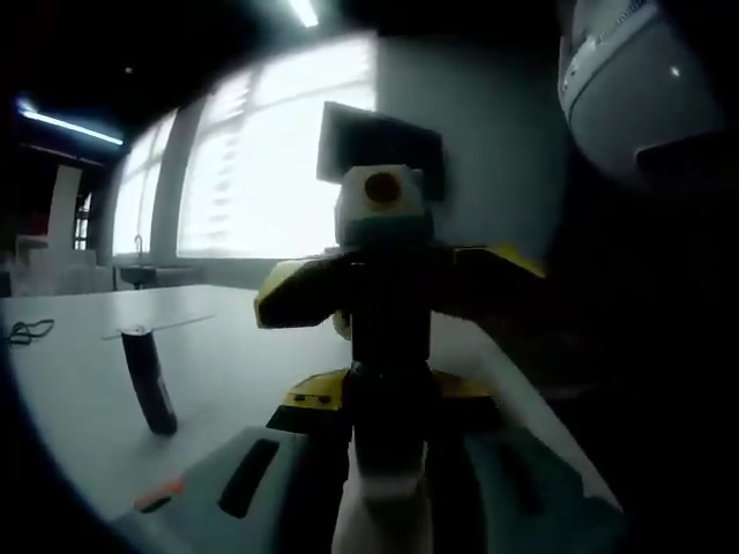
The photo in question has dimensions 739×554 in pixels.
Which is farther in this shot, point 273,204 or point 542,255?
point 273,204

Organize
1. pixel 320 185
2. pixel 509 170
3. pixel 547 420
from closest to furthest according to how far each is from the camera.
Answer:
1. pixel 547 420
2. pixel 509 170
3. pixel 320 185

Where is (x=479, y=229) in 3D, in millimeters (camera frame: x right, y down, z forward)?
(512, -189, 1127)

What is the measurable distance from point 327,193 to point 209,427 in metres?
1.330

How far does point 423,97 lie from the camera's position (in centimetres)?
118.1

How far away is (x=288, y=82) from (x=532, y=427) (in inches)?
86.62

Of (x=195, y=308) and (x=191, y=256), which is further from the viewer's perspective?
(x=191, y=256)

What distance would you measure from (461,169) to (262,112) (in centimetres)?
152.0

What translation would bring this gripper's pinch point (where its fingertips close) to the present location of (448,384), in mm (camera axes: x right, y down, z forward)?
(33, -1, -34)

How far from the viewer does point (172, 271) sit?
128.2 centimetres

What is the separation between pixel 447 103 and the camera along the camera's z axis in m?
1.150

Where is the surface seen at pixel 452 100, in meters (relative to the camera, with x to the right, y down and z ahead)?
(0.444, -0.973, 1.143)

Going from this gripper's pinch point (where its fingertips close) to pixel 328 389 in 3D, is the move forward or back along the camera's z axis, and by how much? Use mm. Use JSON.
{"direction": "back", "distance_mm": 32}

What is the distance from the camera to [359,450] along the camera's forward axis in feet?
0.295

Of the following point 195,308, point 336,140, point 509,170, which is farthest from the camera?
point 509,170

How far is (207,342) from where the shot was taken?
31.7cm

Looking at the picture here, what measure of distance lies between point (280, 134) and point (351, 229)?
171.7cm

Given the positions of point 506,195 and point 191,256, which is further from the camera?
point 191,256

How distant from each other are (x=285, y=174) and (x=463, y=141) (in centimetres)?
107.8

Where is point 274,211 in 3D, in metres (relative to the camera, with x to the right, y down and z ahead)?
(-0.636, -0.346, 1.410)

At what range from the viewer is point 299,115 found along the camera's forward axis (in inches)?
54.66

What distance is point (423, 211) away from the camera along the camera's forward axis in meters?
0.109

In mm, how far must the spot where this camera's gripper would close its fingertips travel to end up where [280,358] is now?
232

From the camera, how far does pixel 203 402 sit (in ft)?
0.534

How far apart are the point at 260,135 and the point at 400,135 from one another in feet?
3.703

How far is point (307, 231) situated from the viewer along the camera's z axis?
1356mm

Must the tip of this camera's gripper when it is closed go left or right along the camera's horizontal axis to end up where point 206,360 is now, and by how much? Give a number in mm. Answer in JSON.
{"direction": "left", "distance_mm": 225}
